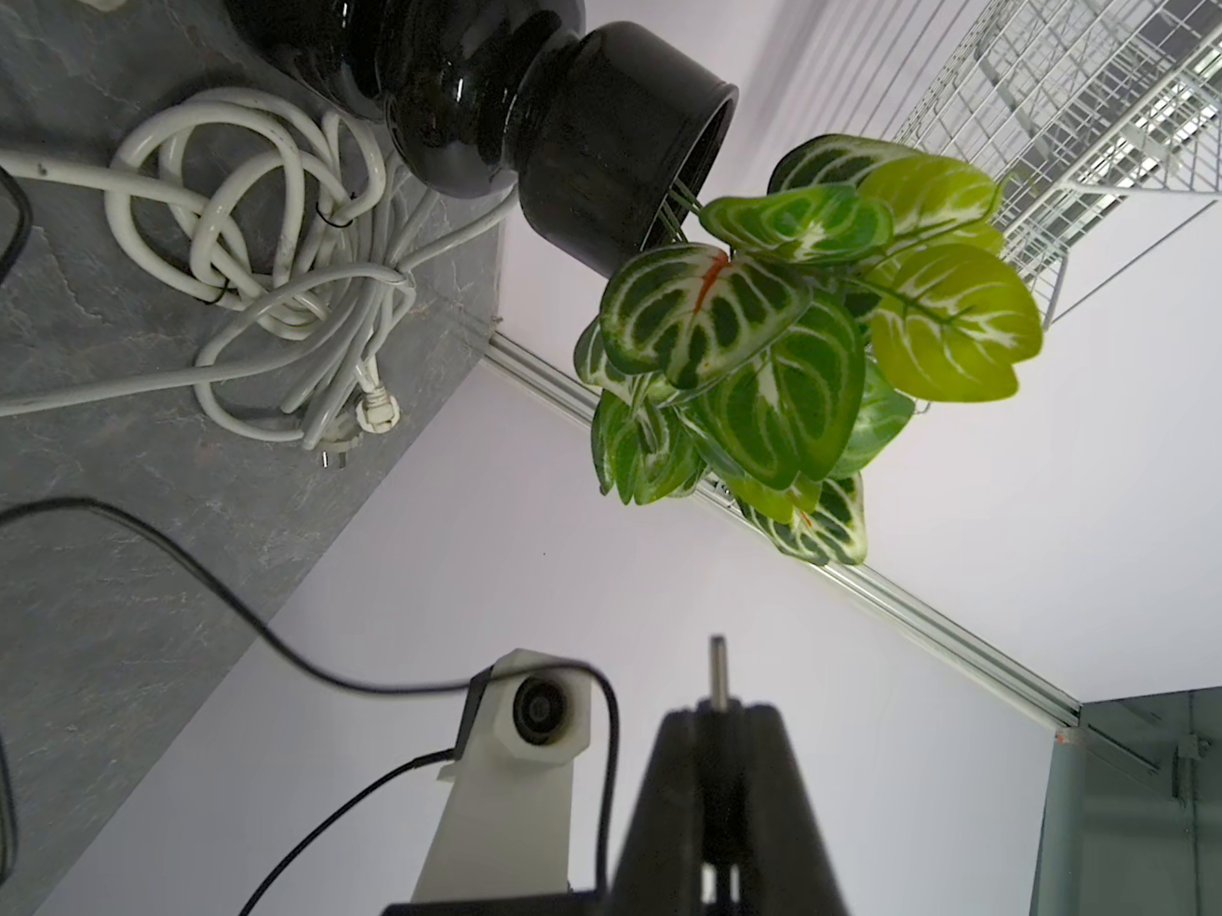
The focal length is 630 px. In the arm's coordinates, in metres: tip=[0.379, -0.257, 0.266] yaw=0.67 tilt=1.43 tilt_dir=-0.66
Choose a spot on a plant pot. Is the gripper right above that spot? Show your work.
Plant pot: at (476, 63)
Spot straight below the gripper: left of the picture
Offset right in the picture: about 0.072 m
Offset up in the picture: about -0.157 m
Picture right, in the arm's axes = (cos(yaw), sin(yaw)) = (cos(0.67), sin(0.67)) = (0.784, 0.621)
Picture up, in the arm's axes = (-sin(yaw), cos(yaw)) = (-0.621, 0.784)
Move = offset right * picture right + offset up * picture up = 0.072 * (0.784, 0.621) + (-0.157) * (-0.621, 0.784) = (0.154, -0.078) m
Target = tip + move = (0.379, -0.257) + (0.154, -0.078) = (0.533, -0.335) m
Length of the move = sqrt(0.154^2 + (-0.078)^2) = 0.173 m
Lined up (within 0.02 m)? 0.173 >= 0.02, so no
